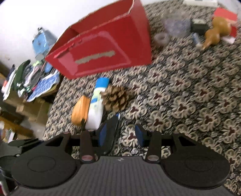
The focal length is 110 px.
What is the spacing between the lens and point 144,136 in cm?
9.1

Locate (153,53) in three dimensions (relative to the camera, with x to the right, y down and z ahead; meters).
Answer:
(0.079, -0.108, 0.254)

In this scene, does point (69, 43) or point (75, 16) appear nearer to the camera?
point (69, 43)

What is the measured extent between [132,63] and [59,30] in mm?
776

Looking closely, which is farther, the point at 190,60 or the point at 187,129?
the point at 190,60

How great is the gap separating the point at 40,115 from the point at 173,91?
4.383ft

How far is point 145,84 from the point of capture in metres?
0.223

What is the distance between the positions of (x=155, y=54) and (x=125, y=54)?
7.9 centimetres

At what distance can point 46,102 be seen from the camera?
1.107 metres

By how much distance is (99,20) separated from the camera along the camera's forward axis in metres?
0.322

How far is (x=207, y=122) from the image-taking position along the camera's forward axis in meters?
0.135

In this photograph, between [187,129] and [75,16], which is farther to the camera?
[75,16]

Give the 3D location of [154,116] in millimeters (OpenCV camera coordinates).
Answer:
(56, 32, 184)

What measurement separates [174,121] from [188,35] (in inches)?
9.29

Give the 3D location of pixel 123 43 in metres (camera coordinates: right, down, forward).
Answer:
(0.004, -0.105, 0.202)

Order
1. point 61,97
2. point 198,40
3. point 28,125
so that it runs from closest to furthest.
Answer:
point 198,40
point 61,97
point 28,125

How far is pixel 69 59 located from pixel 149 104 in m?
0.228

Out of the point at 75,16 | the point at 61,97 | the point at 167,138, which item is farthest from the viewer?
the point at 75,16

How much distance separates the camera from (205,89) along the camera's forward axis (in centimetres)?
15.8

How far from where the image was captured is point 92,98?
24.3cm

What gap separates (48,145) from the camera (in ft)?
0.206

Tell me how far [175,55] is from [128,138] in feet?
0.662

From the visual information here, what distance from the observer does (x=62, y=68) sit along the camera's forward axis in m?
0.306
